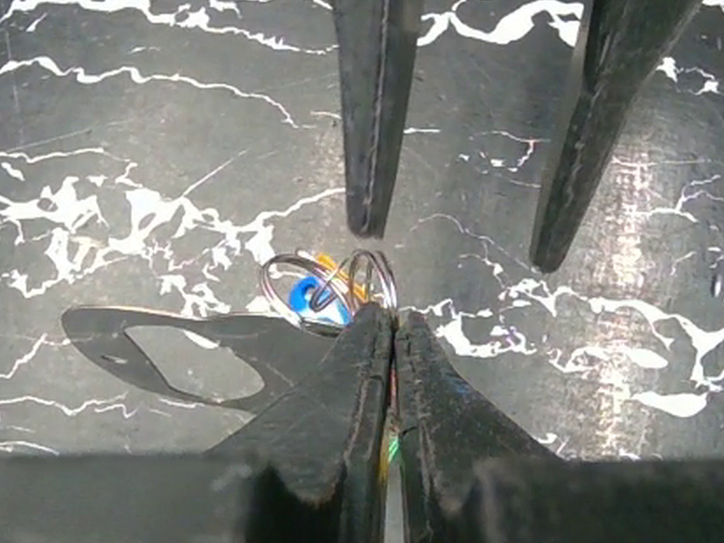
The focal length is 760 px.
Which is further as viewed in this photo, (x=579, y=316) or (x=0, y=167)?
(x=0, y=167)

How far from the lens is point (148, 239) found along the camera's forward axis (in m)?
0.312

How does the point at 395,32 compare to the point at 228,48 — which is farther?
the point at 228,48

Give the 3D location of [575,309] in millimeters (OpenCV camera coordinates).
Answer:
(83, 15, 292)

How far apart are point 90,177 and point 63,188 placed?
12 millimetres

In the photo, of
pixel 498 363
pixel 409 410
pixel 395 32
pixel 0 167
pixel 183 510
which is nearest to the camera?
pixel 183 510

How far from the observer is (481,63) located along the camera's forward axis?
0.317 metres

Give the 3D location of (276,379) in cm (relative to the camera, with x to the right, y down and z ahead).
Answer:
(-3.2, 4.1, 29.5)

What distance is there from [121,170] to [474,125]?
14.8 centimetres

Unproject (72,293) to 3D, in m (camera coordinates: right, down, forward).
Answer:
(-0.115, 0.008, 0.309)

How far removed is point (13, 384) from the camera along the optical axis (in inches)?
11.94

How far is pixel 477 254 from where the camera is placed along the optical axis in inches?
11.79

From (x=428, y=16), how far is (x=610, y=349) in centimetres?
16.0

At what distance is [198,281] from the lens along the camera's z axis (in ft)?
1.004

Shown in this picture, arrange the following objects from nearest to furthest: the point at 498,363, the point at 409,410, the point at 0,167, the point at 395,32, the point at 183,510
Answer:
the point at 183,510 → the point at 409,410 → the point at 395,32 → the point at 498,363 → the point at 0,167

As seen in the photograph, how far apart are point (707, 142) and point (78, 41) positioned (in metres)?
0.273

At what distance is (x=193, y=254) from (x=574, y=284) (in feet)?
0.497

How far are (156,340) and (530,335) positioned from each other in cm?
14.5

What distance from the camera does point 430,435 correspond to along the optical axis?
0.084 meters

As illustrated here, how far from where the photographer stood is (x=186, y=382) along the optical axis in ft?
0.977

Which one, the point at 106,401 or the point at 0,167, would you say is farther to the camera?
the point at 0,167

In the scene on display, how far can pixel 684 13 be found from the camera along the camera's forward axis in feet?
0.346

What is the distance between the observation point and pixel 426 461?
0.250 ft
